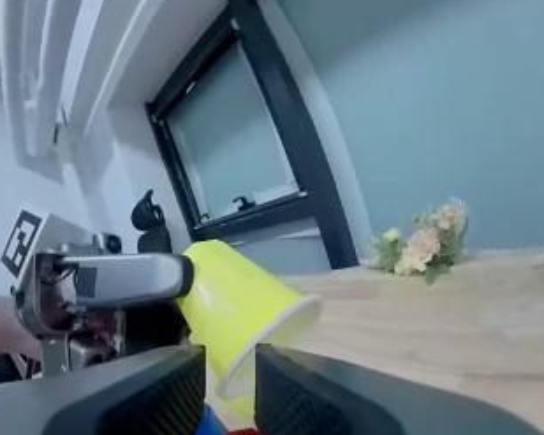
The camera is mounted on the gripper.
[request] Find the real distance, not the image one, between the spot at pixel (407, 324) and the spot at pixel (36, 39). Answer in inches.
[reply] 71.9 in
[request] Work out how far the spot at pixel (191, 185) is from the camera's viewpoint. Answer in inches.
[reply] 60.6 in
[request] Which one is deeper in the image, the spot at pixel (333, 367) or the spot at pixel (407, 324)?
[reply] the spot at pixel (407, 324)
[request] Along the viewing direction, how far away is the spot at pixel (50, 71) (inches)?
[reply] 37.9 in
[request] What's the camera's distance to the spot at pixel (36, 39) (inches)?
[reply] 34.6 in
